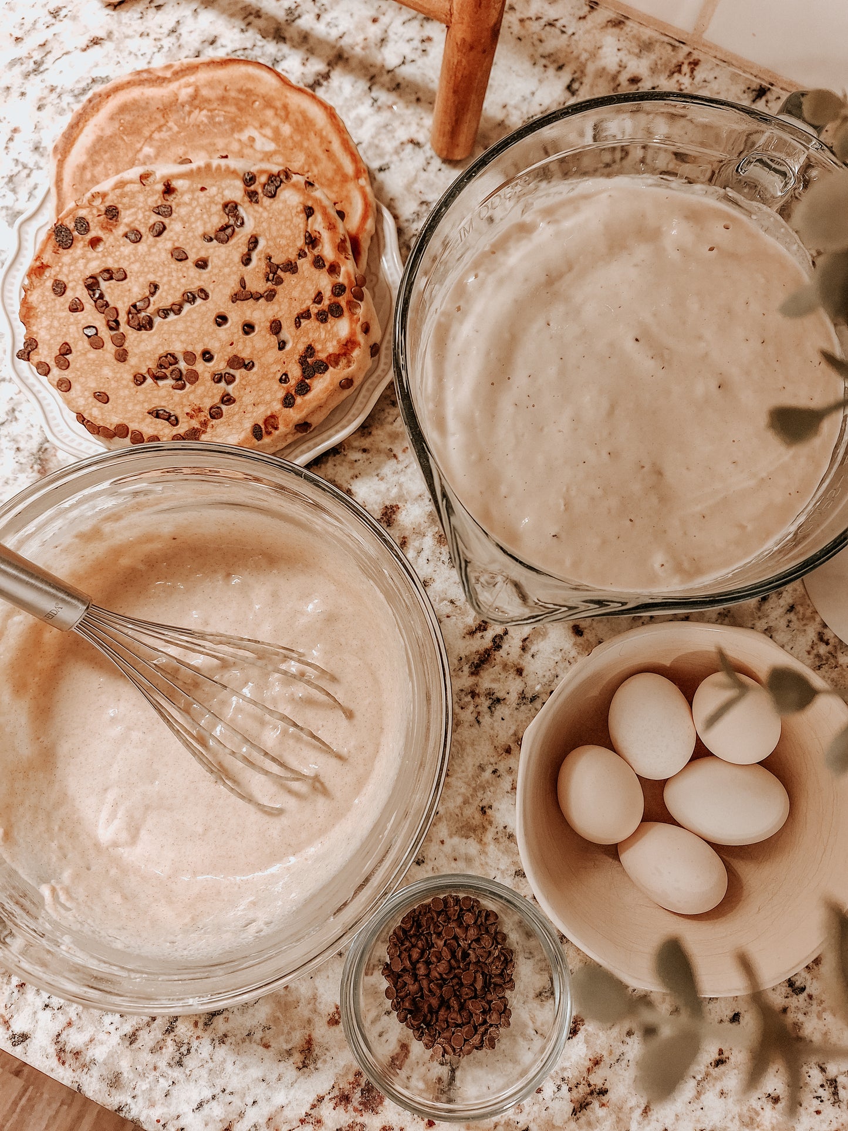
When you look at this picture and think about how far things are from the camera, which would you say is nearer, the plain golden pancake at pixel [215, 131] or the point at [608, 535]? The point at [608, 535]
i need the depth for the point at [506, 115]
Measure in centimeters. 52.7 cm
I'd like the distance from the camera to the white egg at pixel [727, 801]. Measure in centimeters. 46.0 cm
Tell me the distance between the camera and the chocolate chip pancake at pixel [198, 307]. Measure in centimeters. 49.3 cm
